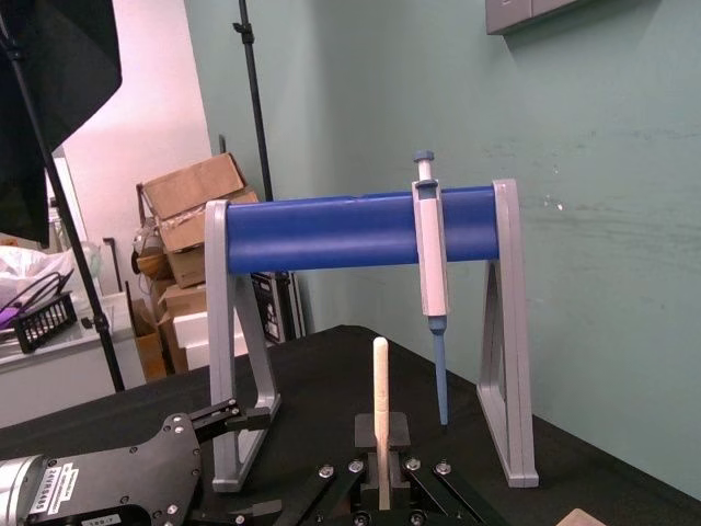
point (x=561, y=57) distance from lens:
65.5 cm.
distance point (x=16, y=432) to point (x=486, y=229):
63.1 cm.
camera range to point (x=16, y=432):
55.4 cm.
